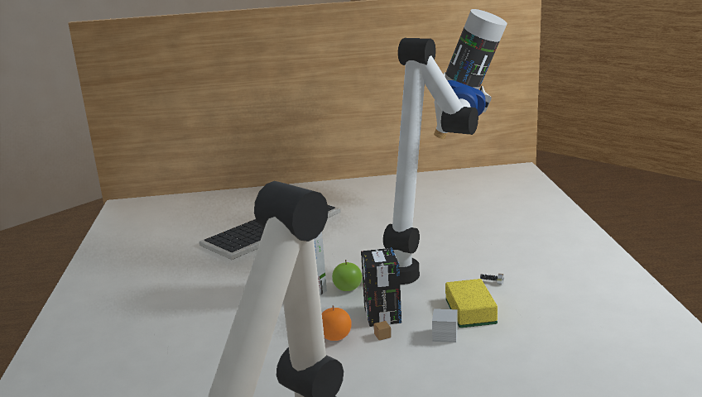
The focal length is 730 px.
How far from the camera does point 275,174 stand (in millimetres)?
2160

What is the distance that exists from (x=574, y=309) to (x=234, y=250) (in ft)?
2.54

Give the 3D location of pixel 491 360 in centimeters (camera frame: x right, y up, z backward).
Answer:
(24.3, -28.1, -127.2)

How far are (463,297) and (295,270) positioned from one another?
0.50 metres

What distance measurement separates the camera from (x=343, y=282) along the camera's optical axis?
150.4 centimetres

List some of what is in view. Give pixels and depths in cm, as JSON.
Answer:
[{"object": "cube", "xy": [382, 330], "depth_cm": 134.5}, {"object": "sponge", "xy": [471, 303], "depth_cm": 138.1}, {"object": "bottle", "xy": [473, 54], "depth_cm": 166.1}]

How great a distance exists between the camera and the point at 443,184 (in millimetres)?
2095

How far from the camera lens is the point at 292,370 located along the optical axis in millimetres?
1079

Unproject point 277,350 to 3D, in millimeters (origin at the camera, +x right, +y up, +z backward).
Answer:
(-134, -278, -1342)

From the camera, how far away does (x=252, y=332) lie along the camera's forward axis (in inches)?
35.98

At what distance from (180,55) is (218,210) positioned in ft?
1.44

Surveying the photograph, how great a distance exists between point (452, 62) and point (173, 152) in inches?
34.15

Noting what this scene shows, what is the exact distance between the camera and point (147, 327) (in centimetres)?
144.7

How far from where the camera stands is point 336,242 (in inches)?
69.47

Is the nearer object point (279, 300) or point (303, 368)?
point (279, 300)

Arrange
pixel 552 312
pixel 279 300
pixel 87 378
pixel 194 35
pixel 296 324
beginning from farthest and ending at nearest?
1. pixel 194 35
2. pixel 552 312
3. pixel 87 378
4. pixel 296 324
5. pixel 279 300

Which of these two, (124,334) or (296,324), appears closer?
(296,324)

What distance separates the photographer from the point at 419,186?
6.849ft
